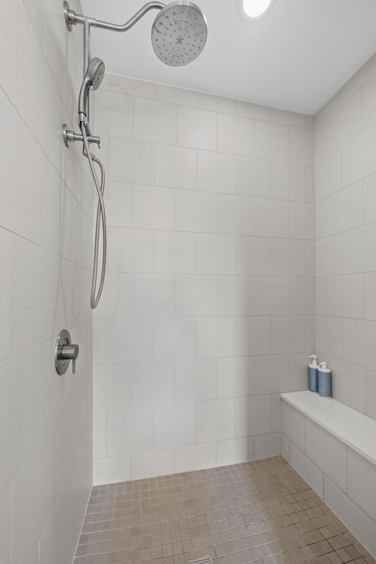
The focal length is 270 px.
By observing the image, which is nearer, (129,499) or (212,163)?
(129,499)

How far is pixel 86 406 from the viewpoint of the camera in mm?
1215

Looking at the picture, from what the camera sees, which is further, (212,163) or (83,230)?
(212,163)

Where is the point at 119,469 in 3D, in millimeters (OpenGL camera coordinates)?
(-343, -939, -1369)

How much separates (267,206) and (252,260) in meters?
0.34

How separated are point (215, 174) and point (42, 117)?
1.02 metres

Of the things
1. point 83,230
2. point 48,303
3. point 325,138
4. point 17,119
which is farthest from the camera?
point 325,138

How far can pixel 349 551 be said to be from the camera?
1.03m

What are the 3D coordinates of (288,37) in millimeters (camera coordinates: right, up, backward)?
(450, 1097, -1227)

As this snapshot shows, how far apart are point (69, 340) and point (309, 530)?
122cm

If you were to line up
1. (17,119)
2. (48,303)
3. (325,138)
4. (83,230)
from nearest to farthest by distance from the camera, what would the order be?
(17,119)
(48,303)
(83,230)
(325,138)

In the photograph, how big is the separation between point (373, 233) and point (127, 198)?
1223 millimetres

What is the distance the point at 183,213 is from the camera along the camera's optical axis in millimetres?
1482

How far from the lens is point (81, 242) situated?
45.4 inches

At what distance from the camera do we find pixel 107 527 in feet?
3.67

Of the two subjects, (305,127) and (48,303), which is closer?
(48,303)

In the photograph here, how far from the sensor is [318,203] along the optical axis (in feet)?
5.58

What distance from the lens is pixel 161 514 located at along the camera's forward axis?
1.18 m

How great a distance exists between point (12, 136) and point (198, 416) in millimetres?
1436

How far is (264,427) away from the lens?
1.58 metres

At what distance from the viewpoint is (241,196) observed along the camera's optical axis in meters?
1.58

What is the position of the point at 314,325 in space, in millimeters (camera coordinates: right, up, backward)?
(787, -270, -1698)

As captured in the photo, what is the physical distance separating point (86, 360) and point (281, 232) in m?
1.28
